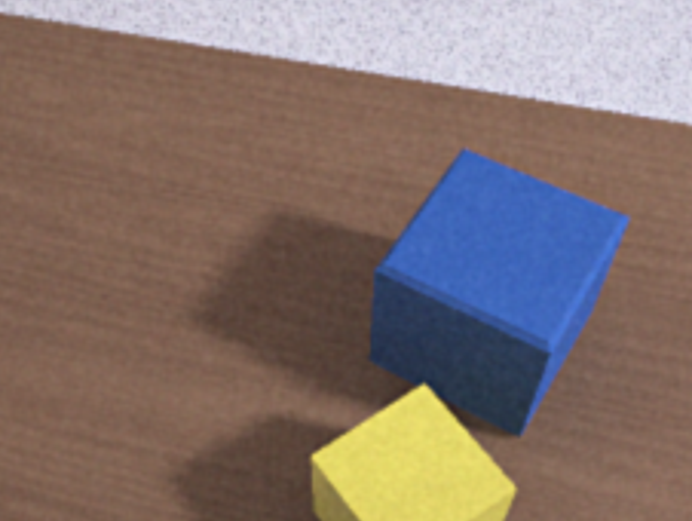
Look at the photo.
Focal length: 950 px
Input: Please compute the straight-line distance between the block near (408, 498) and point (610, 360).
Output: 6.9 cm.
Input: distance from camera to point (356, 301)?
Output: 21.8 cm.
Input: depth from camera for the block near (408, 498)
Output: 16.2 cm.
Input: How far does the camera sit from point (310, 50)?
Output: 122.9 cm.
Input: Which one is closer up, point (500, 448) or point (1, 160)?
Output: Point (500, 448).
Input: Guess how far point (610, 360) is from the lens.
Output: 20.9 cm.
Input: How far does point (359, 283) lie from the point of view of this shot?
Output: 22.1 cm.
